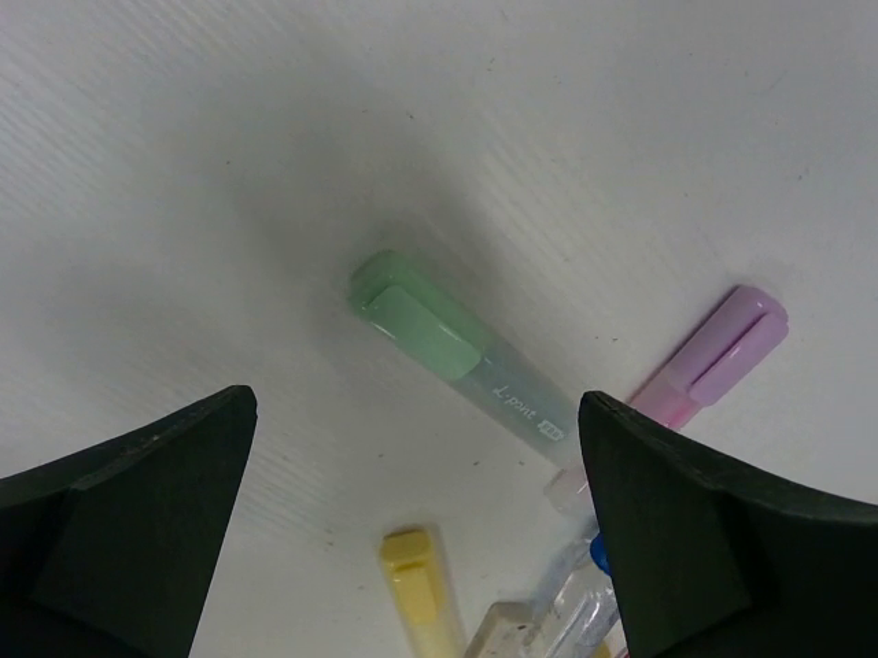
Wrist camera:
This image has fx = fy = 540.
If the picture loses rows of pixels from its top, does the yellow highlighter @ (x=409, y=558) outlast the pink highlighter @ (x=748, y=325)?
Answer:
yes
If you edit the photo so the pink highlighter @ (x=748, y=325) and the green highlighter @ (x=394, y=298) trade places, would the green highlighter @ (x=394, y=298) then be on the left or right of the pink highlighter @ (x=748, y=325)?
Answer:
right
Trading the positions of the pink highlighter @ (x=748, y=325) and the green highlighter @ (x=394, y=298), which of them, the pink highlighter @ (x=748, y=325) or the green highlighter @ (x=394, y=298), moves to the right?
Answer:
the green highlighter
